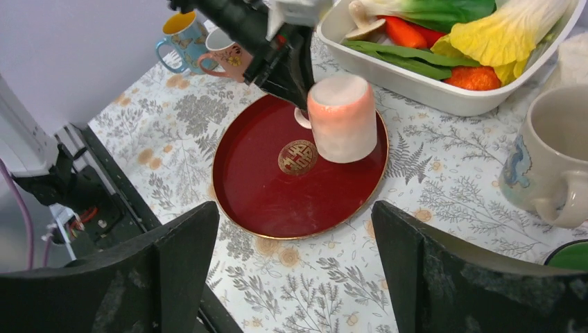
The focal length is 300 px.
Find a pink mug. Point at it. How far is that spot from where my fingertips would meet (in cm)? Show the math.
Where the fingertips would meet: pixel (295, 206), depth ≈ 14.9 cm
Pink mug: pixel (342, 100), depth ≈ 36.8 cm
Forward = object depth - fingertip depth = 36.8 - 14.9 = 21.9 cm
Right of the fingertips ≈ 5.6 cm
Down from the fingertips ≈ -10.3 cm
Straight-line distance = √(forward² + right² + down²) = √(21.9² + 5.6² + (-10.3)²) = 24.8 cm
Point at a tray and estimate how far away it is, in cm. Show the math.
Location: (288, 193)
Opposite edges: (214, 157), (377, 184)
Apparent size = √((377 - 214)² + (184 - 157)²) = 165 px
Physical size ≈ 28.9 cm
Distance from the camera = focal length · physical size / apparent size = 300 · 28.9 / 165 = 52.5 cm
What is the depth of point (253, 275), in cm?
44.0
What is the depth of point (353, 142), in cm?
39.8
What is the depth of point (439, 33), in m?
0.516
